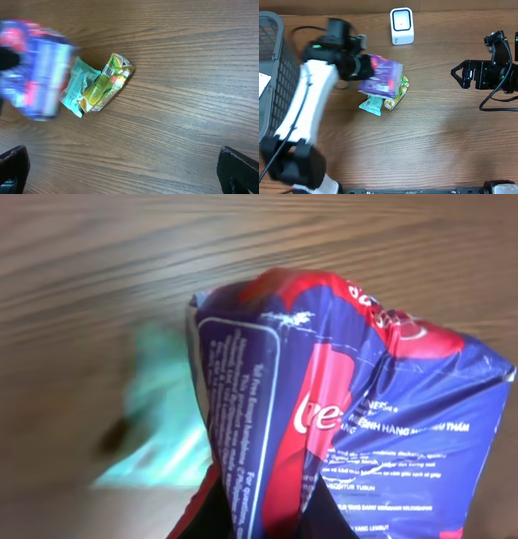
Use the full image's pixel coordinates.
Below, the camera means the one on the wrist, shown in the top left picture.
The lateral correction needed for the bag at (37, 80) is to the left.
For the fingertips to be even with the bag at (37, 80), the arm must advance 17.6 cm.
